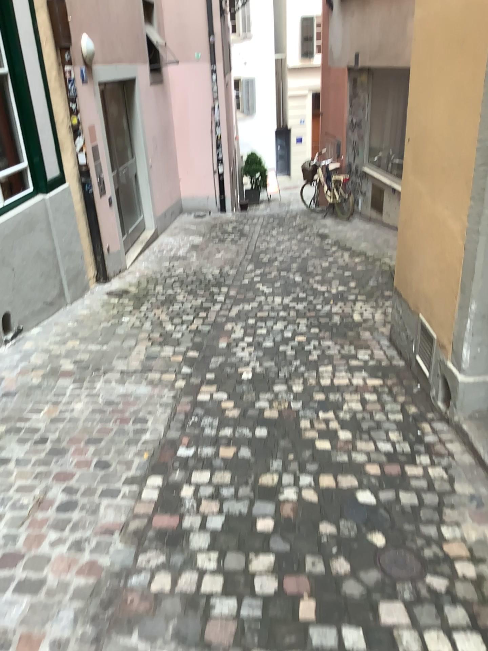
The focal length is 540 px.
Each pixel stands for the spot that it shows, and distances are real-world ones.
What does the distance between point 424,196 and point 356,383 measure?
120 cm

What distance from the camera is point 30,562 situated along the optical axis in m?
2.01

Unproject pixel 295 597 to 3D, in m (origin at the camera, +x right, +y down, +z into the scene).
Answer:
(0.18, 0.97, 1.88)

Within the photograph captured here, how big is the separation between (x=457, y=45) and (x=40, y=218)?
11.5 ft

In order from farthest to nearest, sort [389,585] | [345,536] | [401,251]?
[401,251] > [345,536] > [389,585]

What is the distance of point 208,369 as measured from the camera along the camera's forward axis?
359 cm

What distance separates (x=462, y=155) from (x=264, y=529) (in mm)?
1913

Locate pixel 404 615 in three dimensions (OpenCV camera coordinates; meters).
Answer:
(0.54, 1.00, 1.81)

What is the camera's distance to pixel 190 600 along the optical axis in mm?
1891

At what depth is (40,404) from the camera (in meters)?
3.19

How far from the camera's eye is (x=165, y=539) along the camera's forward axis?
7.04 ft

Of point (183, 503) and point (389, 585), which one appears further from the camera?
point (183, 503)

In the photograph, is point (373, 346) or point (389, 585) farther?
point (373, 346)

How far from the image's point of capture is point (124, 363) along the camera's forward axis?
12.1 ft

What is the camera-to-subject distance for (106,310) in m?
4.75

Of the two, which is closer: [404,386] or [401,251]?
[404,386]

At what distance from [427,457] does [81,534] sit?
5.37 ft

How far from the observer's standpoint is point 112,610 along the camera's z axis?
73.5 inches

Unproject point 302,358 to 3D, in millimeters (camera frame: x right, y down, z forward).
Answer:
(408, 275, 3691)

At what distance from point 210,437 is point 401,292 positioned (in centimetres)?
184

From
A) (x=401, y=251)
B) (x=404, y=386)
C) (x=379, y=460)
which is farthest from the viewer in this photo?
(x=401, y=251)

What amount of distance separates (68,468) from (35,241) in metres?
2.60

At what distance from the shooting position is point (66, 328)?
14.1 ft
